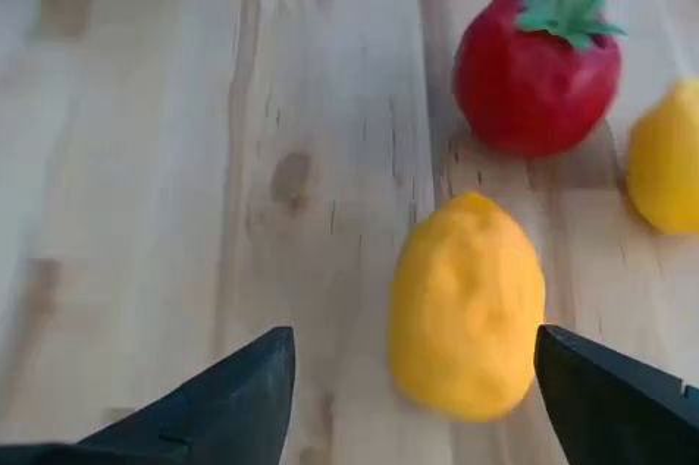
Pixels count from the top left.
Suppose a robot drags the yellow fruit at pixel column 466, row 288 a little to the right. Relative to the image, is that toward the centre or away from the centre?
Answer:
Away from the centre.
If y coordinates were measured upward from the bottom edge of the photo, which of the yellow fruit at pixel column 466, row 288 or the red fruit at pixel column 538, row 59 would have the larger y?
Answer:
The red fruit.
